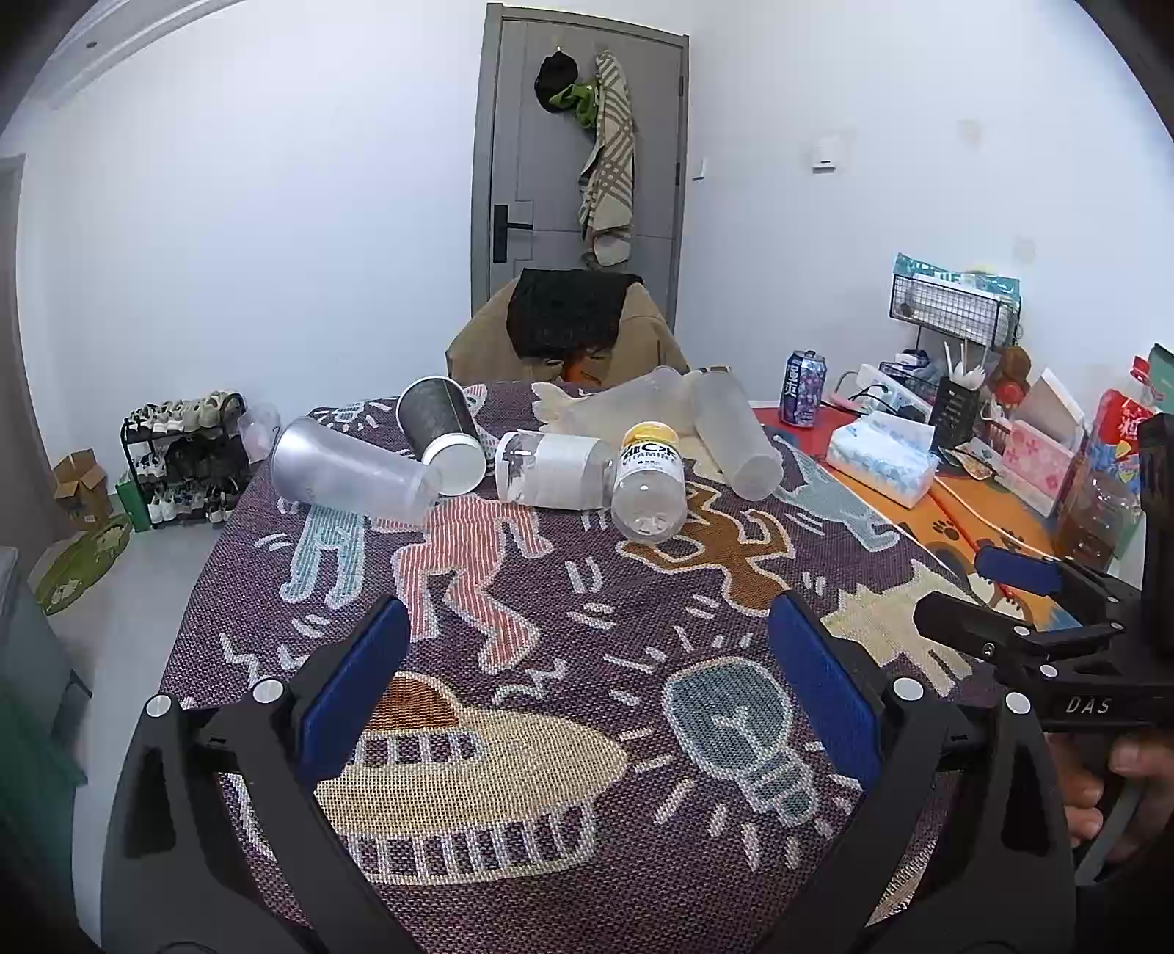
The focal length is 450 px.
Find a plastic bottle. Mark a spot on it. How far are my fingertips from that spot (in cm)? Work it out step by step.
Where the fingertips would meet: pixel (586, 588), depth ≈ 13.1 cm
Plastic bottle: pixel (650, 508), depth ≈ 35.9 cm
Forward = object depth − fingertip depth = 35.9 − 13.1 = 22.8 cm
Right of the fingertips ≈ 5.1 cm
Down from the fingertips ≈ -0.5 cm
Total distance = √(forward² + right² + down²) = √(22.8² + 5.1² + (-0.5)²) = 23.4 cm
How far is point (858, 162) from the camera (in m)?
0.818
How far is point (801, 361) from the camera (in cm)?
60.5
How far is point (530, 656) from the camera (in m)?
0.267
